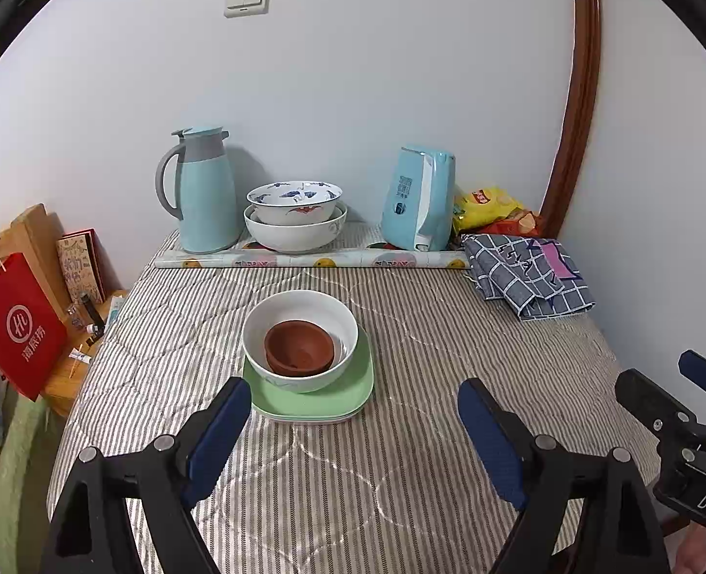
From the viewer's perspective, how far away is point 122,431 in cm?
24.2

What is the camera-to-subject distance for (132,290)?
0.434 m

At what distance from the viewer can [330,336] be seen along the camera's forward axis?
0.336m

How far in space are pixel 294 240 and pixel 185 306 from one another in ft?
0.691

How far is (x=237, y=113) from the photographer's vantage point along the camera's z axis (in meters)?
0.511

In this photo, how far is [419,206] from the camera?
52.2cm

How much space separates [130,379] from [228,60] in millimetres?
596

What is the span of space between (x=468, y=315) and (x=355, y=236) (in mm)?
293

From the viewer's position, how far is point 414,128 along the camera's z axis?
1.893 feet

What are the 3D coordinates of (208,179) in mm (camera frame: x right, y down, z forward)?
(-257, -195, 465)

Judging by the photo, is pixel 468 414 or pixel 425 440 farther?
pixel 425 440

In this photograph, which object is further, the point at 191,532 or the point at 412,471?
the point at 412,471

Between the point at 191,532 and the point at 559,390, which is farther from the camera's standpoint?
the point at 559,390

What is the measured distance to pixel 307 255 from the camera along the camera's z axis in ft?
1.702

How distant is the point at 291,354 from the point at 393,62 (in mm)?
584

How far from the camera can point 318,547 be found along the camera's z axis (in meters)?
0.190

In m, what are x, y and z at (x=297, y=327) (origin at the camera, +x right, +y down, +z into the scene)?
(-0.060, 0.044, 0.317)
